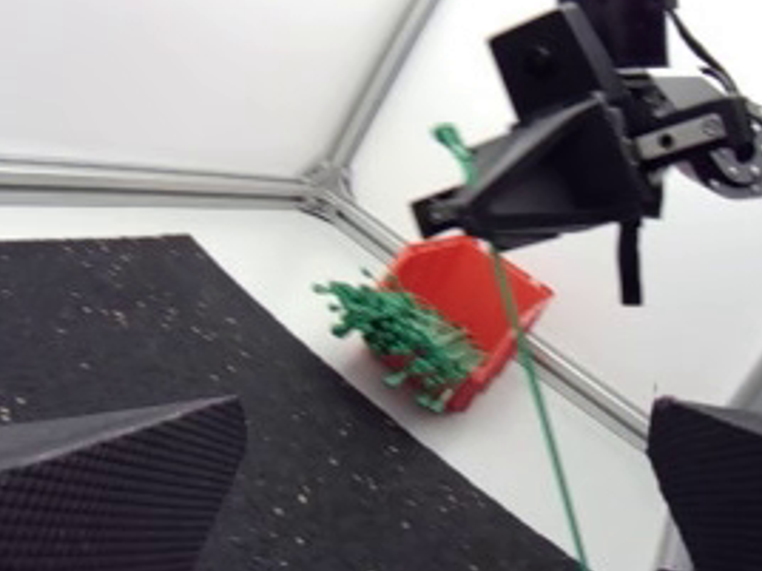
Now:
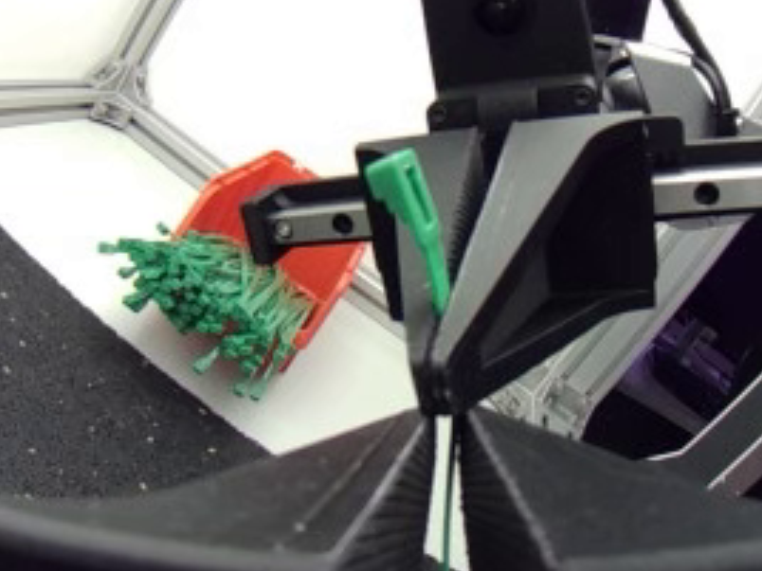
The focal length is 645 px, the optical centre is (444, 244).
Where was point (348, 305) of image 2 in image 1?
[526, 371]
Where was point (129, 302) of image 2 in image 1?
[336, 330]
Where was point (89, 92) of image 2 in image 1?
[300, 187]
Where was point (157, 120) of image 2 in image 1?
[362, 214]
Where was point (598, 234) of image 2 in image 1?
[613, 179]
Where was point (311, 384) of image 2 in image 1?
[486, 422]
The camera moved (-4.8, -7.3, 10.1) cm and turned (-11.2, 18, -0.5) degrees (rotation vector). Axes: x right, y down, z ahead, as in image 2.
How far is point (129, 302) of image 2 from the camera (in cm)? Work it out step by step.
Match in image 1: (336, 330)
Lens distortion: too large to triangulate
Depth ≈ 40.8 cm
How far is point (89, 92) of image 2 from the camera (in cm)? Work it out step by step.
Match in image 1: (300, 187)
Lens distortion: too large to triangulate
Depth ≈ 72.0 cm
